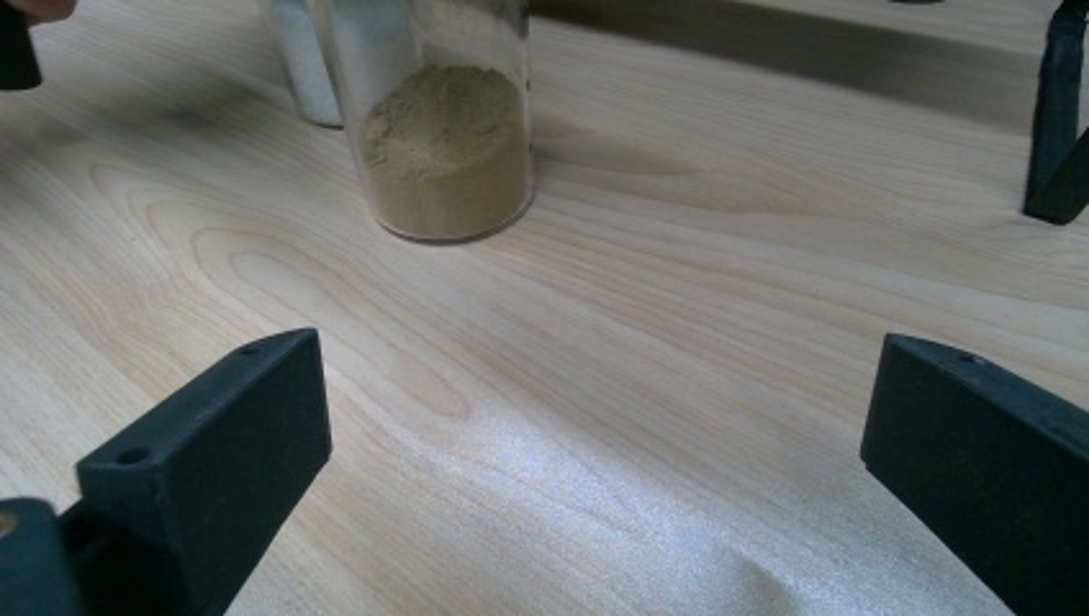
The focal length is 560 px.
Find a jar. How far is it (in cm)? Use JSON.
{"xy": [425, 57], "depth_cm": 12.1}
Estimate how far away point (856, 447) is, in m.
0.109
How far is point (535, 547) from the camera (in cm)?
9.6
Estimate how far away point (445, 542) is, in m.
0.097
